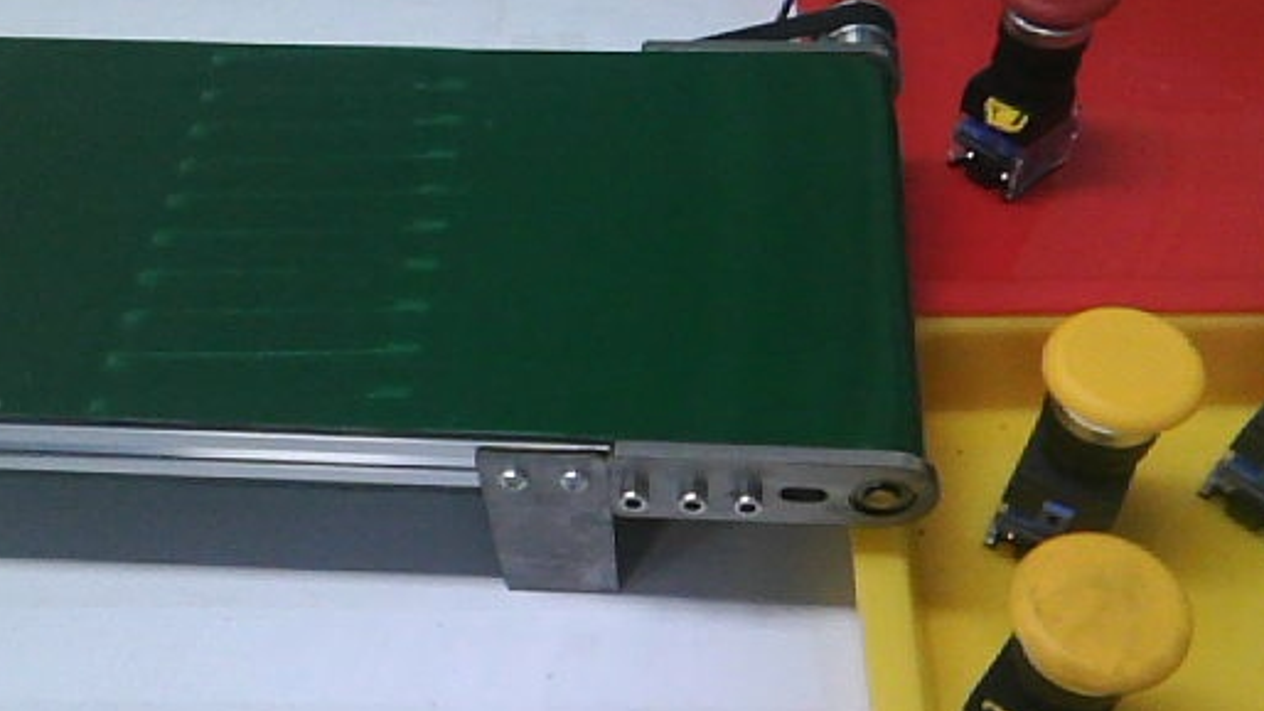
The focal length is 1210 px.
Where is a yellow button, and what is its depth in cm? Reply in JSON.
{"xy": [1102, 616], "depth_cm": 26.2}
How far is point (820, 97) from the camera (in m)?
0.362
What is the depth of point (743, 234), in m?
0.334
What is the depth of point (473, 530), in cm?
36.9
